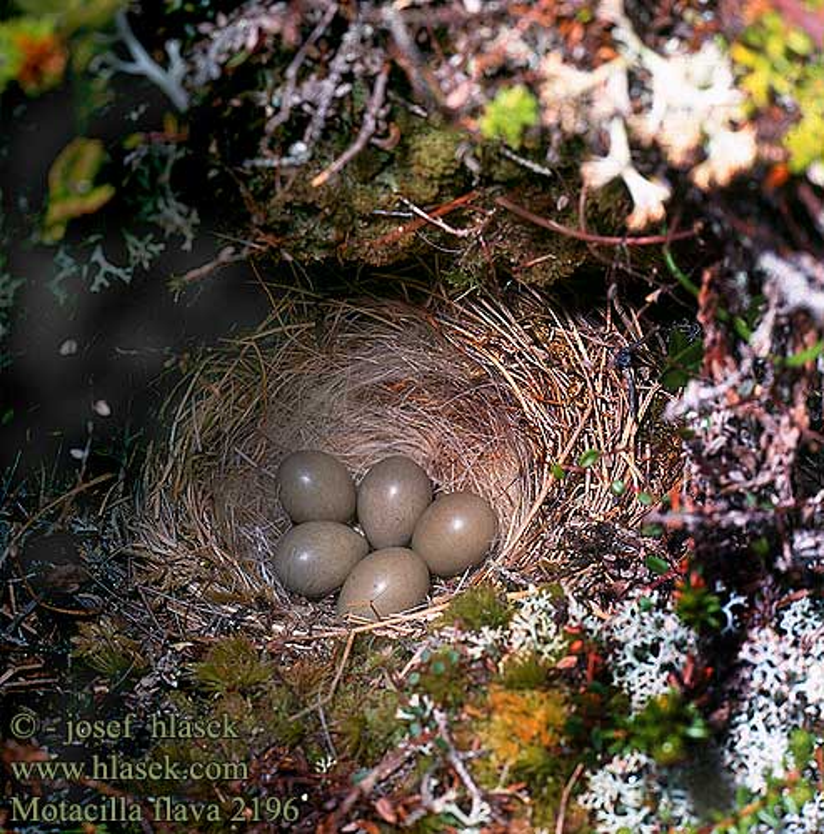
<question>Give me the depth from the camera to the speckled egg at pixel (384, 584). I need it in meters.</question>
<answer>0.285 m</answer>
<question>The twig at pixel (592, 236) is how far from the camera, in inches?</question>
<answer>9.1 in</answer>
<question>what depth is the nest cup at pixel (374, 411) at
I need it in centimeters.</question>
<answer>32.0 cm</answer>
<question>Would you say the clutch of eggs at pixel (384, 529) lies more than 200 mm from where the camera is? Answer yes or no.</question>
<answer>yes</answer>
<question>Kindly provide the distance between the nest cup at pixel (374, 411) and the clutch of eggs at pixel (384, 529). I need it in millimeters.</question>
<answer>30 mm</answer>
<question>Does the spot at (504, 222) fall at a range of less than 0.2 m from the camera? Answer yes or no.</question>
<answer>no</answer>
